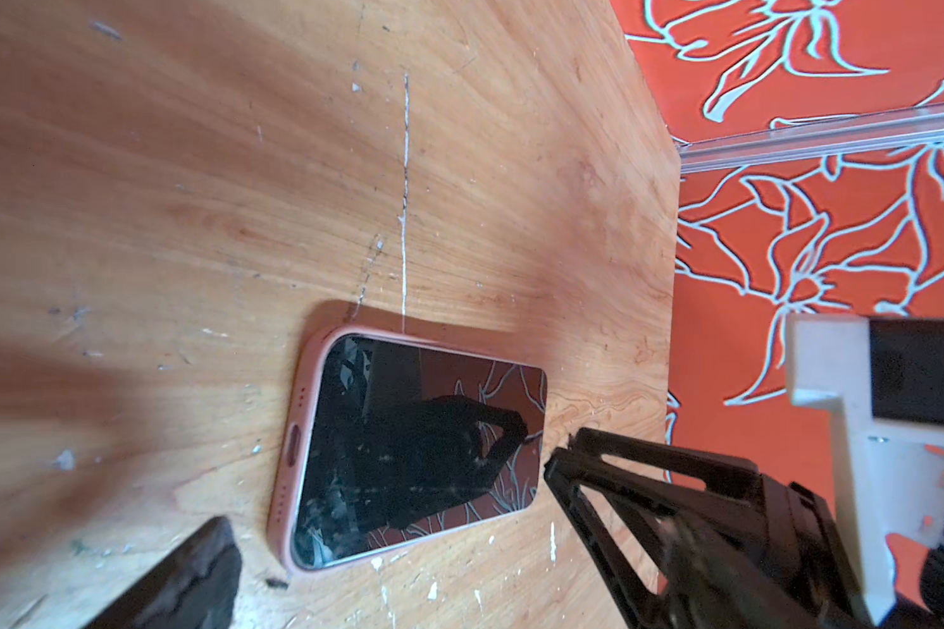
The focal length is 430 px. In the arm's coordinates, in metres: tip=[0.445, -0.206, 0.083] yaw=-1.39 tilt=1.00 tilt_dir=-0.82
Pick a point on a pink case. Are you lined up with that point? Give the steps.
Pink case: at (292, 449)
Spot straight below the gripper: (289, 475)
Error right in the image ~ 0.002 m
Error up in the image ~ 0.007 m
Image right, in the arm's axes = (cos(yaw), sin(yaw)) = (cos(-1.39), sin(-1.39)) = (0.180, -0.984)
Image up, in the arm's axes = (-sin(yaw), cos(yaw)) = (0.984, 0.180)
Move = error right * image right + error up * image up = 0.002 * (0.180, -0.984) + 0.007 * (0.984, 0.180) = (0.007, -0.001) m
New position = tip + move = (0.445, -0.206) + (0.007, -0.001) = (0.452, -0.207) m
Length of the move = sqrt(0.007**2 + (-0.001)**2) = 0.007 m
Lined up (within 0.02 m)? 0.007 < 0.02, so yes
